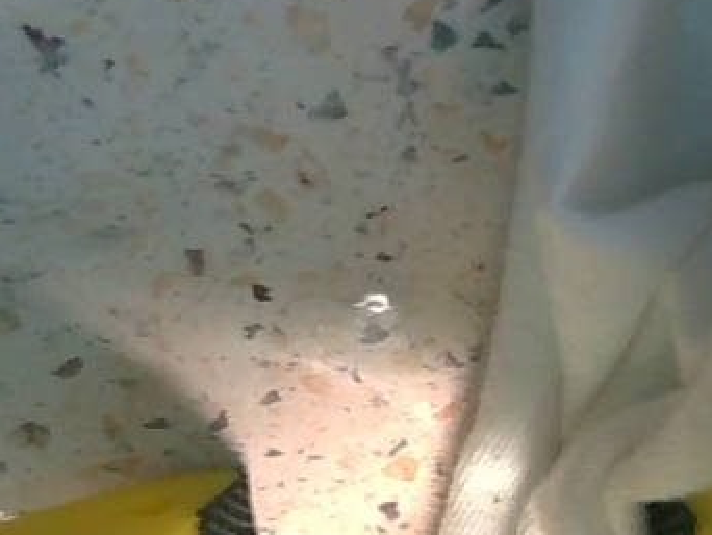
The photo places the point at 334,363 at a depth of 9 cm.
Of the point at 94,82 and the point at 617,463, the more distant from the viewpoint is the point at 617,463.
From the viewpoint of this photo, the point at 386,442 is 9 cm away.
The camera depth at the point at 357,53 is 7 cm.
